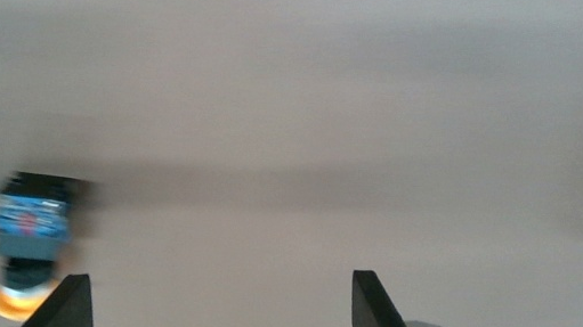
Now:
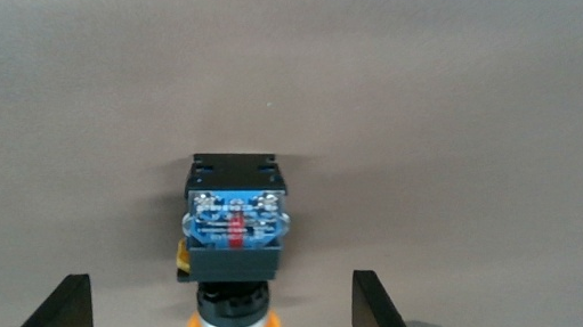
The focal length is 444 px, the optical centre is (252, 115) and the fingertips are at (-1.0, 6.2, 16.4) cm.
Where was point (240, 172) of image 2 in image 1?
[39, 187]
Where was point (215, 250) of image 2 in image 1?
[12, 235]
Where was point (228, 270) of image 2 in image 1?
[21, 250]
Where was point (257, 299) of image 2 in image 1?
[40, 272]
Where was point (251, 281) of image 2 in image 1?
[37, 259]
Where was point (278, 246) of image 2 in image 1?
[56, 237]
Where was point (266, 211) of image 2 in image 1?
[51, 214]
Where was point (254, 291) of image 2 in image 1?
[40, 267]
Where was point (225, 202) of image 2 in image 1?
[22, 204]
